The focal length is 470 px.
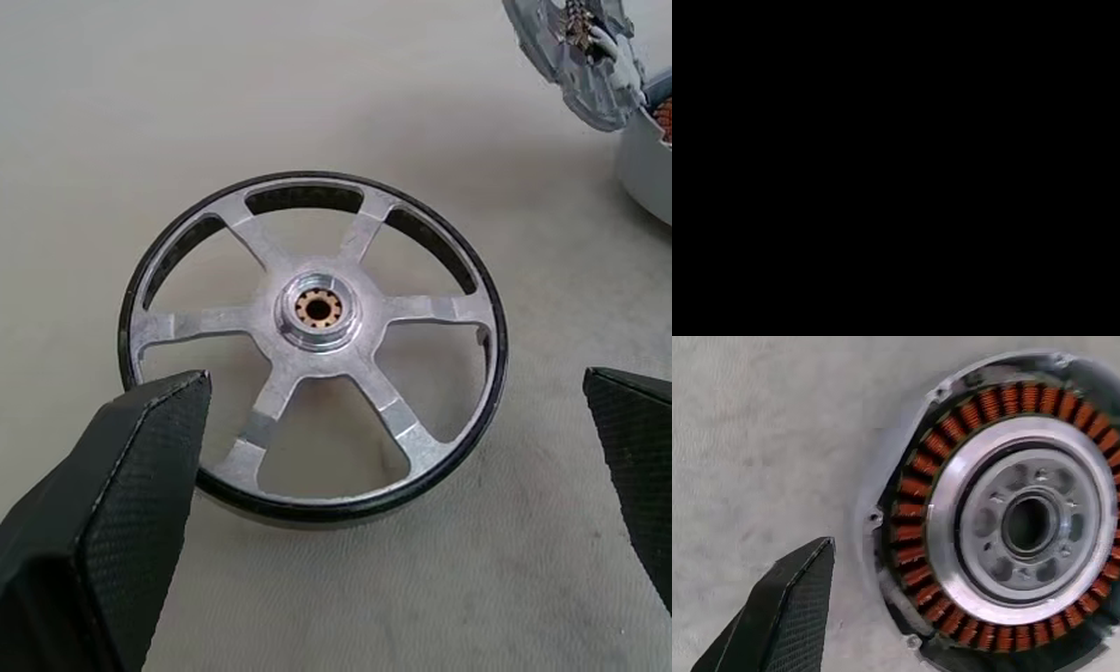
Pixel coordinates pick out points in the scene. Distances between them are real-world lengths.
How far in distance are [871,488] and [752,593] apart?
57 millimetres

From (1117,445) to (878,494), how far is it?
6.8 cm

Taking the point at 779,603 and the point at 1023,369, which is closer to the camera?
the point at 779,603

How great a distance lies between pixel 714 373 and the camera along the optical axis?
12.7cm

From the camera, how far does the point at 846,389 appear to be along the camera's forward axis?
0.446 ft

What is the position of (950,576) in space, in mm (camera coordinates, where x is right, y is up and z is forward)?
(15, -20, 128)

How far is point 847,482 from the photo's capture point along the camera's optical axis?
13.9cm

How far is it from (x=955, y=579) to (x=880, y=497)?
3.0 cm

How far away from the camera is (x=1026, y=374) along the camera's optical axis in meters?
0.131

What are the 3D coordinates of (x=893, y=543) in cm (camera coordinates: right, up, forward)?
(-0.1, -1.1, 13.1)

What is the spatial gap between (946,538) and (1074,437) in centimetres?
4.5

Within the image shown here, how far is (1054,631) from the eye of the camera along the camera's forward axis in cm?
13.7

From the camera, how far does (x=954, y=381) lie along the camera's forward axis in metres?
0.126

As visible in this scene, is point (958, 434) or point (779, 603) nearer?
point (779, 603)

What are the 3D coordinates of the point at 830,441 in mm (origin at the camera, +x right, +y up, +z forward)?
(-18, 18, 137)

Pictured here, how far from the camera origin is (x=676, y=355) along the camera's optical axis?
0.404 ft

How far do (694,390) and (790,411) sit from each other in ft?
0.082

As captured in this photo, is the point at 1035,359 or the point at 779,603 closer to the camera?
the point at 779,603

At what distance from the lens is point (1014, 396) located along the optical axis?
12.9 centimetres

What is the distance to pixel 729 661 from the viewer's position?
7.0 centimetres
